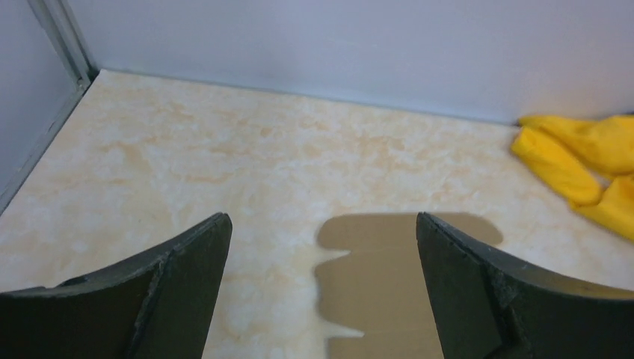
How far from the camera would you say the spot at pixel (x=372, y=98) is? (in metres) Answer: That's 0.559 metres.
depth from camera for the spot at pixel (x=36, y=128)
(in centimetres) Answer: 41.2 centimetres or so.
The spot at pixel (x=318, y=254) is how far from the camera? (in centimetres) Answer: 37.6 centimetres.
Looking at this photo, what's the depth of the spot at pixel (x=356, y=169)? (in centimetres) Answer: The spot at pixel (x=356, y=169) sits about 46.3 centimetres away.
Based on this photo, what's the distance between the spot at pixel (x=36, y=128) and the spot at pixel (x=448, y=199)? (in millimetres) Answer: Around 560 millimetres, point to point.
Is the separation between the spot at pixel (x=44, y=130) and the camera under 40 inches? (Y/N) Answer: Y.
